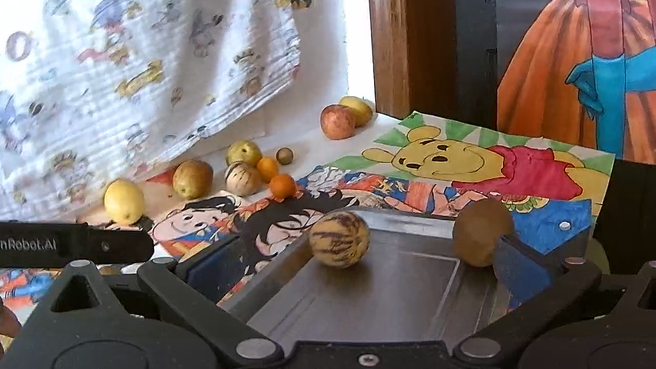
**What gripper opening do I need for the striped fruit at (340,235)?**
0.053 metres wide.

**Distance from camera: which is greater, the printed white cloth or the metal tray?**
I'd go with the printed white cloth.

